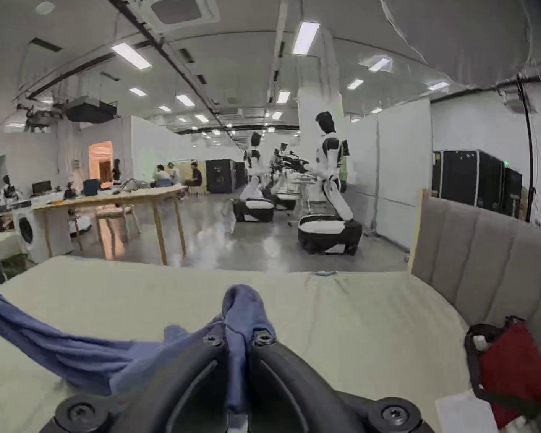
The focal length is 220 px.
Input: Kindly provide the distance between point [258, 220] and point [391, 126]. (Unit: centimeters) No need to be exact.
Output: It's about 256 centimeters.
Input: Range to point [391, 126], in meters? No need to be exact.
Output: 2.47 meters from the camera.
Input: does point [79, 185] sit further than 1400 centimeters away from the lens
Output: no
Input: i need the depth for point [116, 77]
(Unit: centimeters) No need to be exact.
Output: That's 571 centimeters.
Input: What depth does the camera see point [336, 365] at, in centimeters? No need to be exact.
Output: It's roughly 40 centimeters from the lens.
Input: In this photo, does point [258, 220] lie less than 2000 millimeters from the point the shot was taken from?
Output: no
